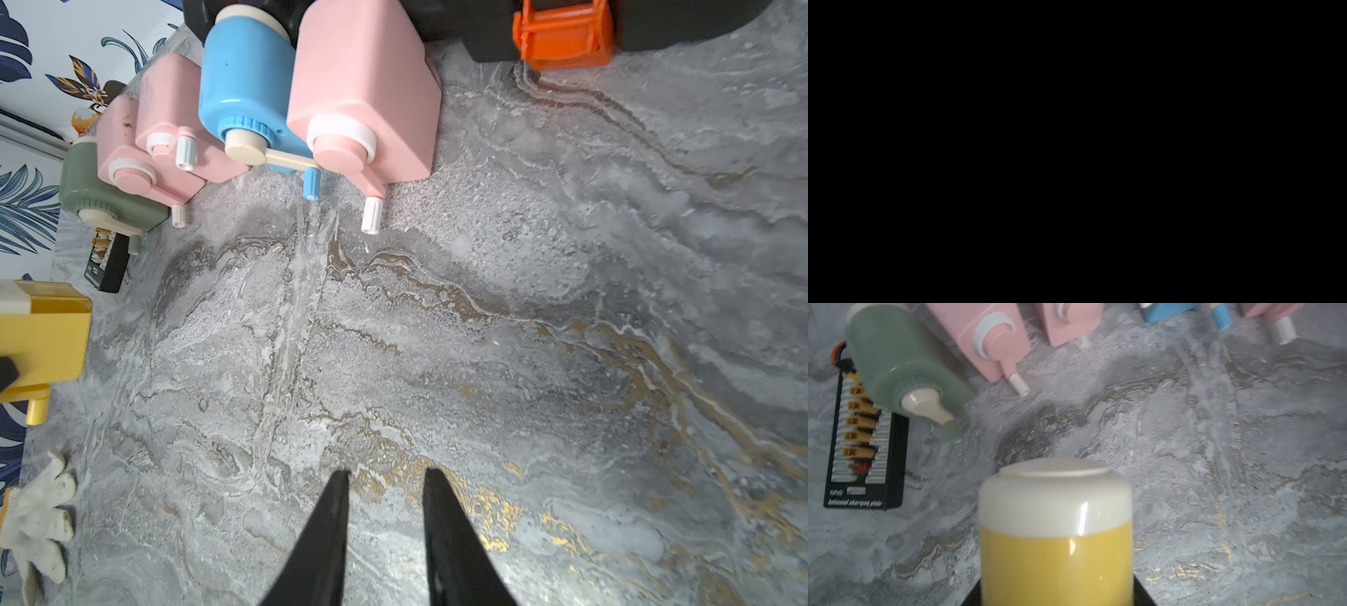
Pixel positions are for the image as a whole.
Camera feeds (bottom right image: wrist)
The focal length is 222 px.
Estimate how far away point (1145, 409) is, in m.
0.216
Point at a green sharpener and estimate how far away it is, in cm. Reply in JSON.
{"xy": [902, 364], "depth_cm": 15.3}
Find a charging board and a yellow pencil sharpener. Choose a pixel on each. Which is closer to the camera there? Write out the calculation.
Charging board: pixel (864, 443), depth: about 22.1 cm
Yellow pencil sharpener: pixel (1056, 557), depth: about 5.9 cm
Comparison: 5.9 < 22.1
Closer to the camera: yellow pencil sharpener
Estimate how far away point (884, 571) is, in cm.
22.3
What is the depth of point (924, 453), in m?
0.231
